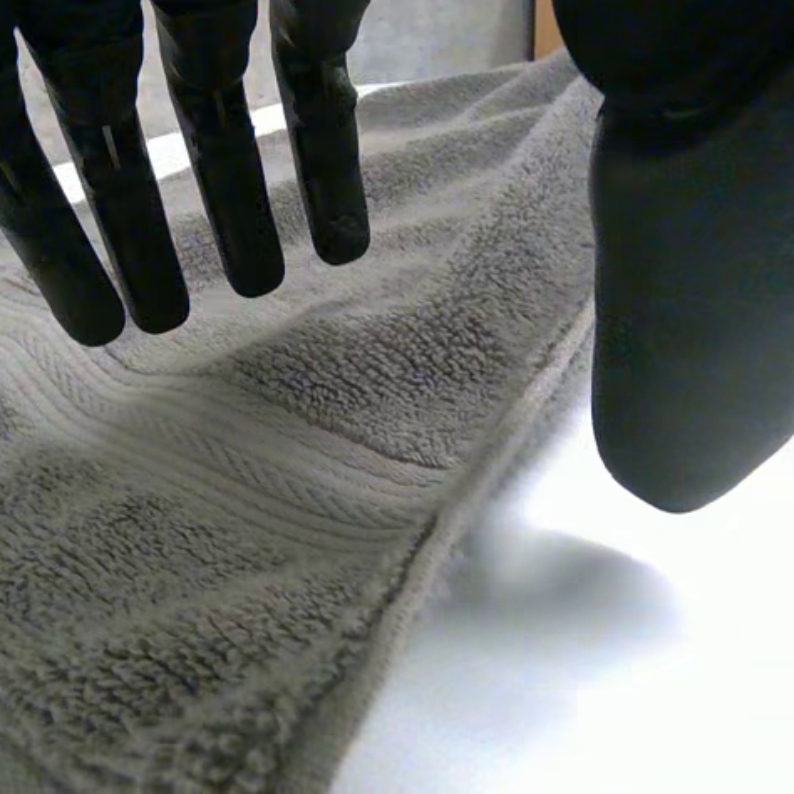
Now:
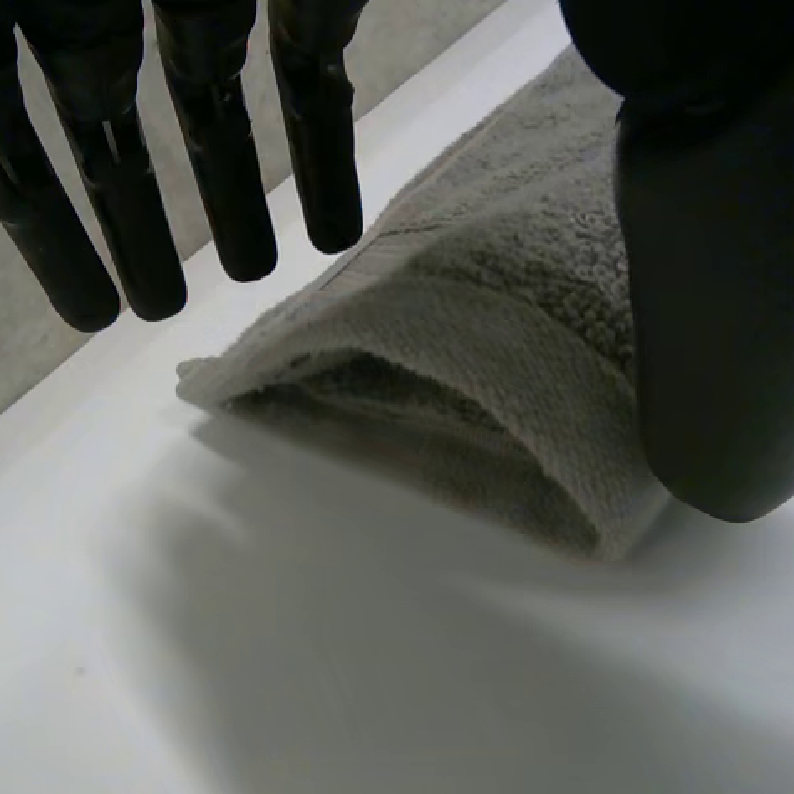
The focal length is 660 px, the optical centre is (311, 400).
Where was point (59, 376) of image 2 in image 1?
out of view
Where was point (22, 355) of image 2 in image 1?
out of view
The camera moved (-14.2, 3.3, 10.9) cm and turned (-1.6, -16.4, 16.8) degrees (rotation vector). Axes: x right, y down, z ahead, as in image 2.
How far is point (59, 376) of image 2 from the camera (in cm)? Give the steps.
In image 1: out of view, so can't triangulate
Estimated depth ≈ 49.4 cm
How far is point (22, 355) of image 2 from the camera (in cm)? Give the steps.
In image 1: out of view, so can't triangulate
Estimated depth ≈ 51.2 cm
